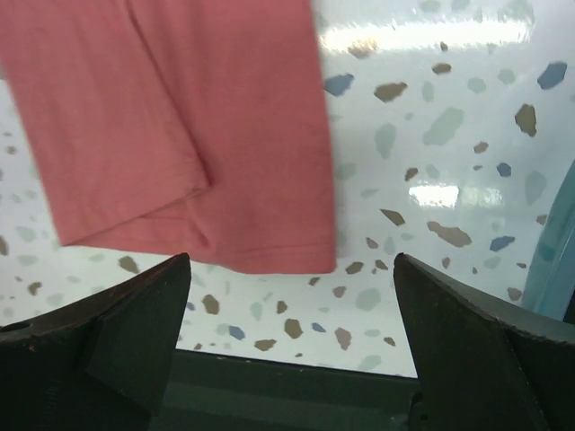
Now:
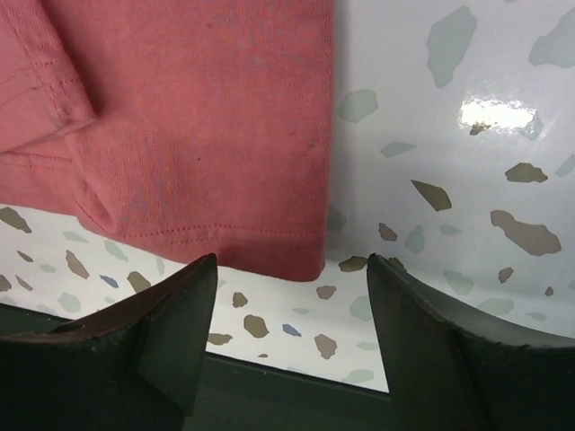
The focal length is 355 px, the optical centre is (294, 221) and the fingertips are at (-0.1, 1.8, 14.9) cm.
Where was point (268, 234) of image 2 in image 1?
[301, 248]
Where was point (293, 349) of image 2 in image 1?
[320, 345]
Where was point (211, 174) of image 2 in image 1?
[268, 215]
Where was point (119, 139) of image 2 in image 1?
[218, 199]
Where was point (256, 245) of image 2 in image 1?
[294, 256]
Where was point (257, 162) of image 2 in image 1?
[294, 205]
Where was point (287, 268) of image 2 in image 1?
[316, 266]
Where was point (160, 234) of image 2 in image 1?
[238, 253]
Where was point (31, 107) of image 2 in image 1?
[174, 184]
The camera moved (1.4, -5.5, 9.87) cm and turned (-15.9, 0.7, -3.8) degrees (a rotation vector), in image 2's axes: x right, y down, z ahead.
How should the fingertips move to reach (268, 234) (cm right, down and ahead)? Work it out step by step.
Same point in image 1: (301, 248)
Lens distortion: small
Corrected for the turn = (301, 248) rotated by (15.9, -0.7, 3.8) degrees = (298, 149)
Disparity in y = 149 - 234 = -85 px
Pixels from centre = 149 - 221 = -72 px
Depth = (focal length * move down - pixels from centre * move ahead) / disparity = (355 * (-5.5) - (-72) * 9.87) / (-85) = (-1952.5 - (-710.64)) / (-85) = -1241.86 / (-85) = 14.6 cm
Right of the camera = (x - centre x) * depth / focal length = (268 - 294) * 14.6 / 355 = -1.1 cm
Down from the camera = (y - centre y) * depth / focal length = (234 - 221) * 14.6 / 355 = 0.5 cm
Offset = (right, down, depth) - fingertips = (-1.1, 0.5, 14.6) - (-0.1, 1.8, 14.9) = (-1.0, -1.3, -0.3) cm
Between the fingers? maybe
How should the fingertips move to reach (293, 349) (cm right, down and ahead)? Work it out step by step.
Same point in image 1: (320, 345)
Lens distortion: small
Corrected for the turn = (320, 345) rotated by (15.9, -0.7, 3.8) degrees = (310, 243)
Disparity in y = 243 - 349 = -106 px
Pixels from centre = 243 - 221 = 22 px
Depth = (focal length * move down - pixels from centre * move ahead) / disparity = (355 * (-5.5) - 22 * 9.87) / (-106) = (-1952.5 - 217.14) / (-106) = -2169.64 / (-106) = 20.5 cm
Right of the camera = (x - centre x) * depth / focal length = (293 - 294) * 20.5 / 355 = -0.1 cm
Down from the camera = (y - centre y) * depth / focal length = (349 - 221) * 20.5 / 355 = 7.4 cm
Offset = (right, down, depth) - fingertips = (-0.1, 7.4, 20.5) - (-0.1, 1.8, 14.9) = (0.0, 5.6, 5.6) cm
Between the fingers? no
